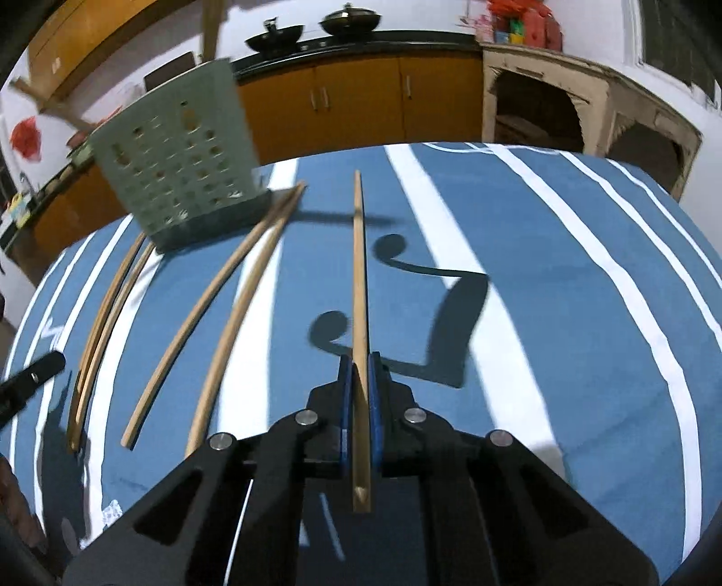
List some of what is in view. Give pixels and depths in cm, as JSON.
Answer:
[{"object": "holder", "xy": [181, 158], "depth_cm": 16.5}]

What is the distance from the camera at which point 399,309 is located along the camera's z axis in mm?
155

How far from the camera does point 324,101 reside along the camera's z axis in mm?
1060

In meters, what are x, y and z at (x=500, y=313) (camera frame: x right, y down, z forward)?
(0.080, 0.012, 0.144)

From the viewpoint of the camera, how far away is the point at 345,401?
89 millimetres

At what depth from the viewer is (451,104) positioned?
109.4 centimetres

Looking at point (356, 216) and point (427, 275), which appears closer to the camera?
point (427, 275)

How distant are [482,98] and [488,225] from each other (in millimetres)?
1357

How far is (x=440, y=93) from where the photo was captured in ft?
3.436

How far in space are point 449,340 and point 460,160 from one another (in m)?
0.227

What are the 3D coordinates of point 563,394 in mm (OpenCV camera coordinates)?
(103, 52, 107)

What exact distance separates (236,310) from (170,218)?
0.427 ft

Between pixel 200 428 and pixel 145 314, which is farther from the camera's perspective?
pixel 145 314

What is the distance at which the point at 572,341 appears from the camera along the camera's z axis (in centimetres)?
12.5

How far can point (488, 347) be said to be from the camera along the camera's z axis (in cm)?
13.2

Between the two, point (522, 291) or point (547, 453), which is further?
point (522, 291)

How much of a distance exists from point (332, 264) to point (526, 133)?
110.0cm

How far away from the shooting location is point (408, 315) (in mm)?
151
